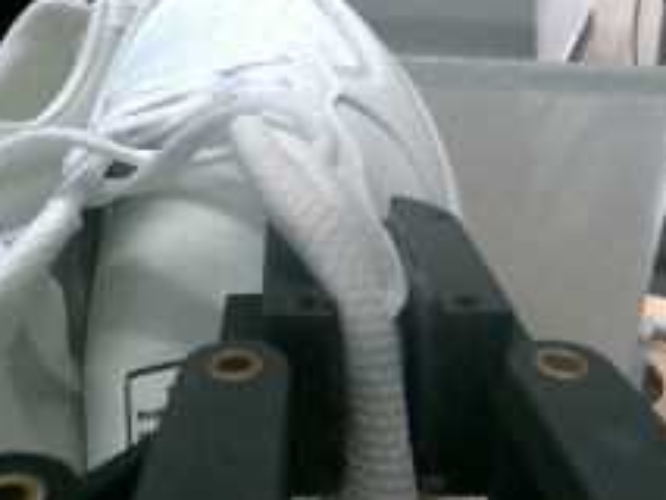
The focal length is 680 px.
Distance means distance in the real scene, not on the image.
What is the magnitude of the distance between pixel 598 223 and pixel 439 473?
225mm

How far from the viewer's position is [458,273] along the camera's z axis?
8.6cm

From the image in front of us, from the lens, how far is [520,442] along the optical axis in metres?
0.07

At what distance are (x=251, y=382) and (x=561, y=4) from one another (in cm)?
196.6

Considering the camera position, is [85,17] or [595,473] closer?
[595,473]

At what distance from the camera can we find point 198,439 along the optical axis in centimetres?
6.1

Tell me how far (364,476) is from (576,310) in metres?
0.18

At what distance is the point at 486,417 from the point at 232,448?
1.29 inches

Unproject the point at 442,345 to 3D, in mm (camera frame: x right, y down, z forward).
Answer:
(12, 11, 78)

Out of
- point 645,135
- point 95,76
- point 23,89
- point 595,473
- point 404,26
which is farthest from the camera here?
point 404,26

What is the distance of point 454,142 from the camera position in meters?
0.35

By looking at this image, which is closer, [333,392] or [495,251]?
[333,392]

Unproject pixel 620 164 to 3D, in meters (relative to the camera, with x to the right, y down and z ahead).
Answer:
(0.129, -0.039, 0.310)

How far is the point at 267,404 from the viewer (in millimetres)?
65

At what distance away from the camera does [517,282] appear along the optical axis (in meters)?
0.26

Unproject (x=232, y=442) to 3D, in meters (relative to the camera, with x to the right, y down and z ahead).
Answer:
(-0.009, 0.017, 0.061)

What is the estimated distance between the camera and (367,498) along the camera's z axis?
0.08 meters

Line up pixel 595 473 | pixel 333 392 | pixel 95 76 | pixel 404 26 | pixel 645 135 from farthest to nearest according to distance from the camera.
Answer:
pixel 404 26 → pixel 645 135 → pixel 95 76 → pixel 333 392 → pixel 595 473

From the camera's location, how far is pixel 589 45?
2.19 meters

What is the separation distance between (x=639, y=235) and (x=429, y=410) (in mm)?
222

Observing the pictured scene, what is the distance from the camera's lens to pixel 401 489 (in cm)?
8.1

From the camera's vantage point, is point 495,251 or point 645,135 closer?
point 495,251
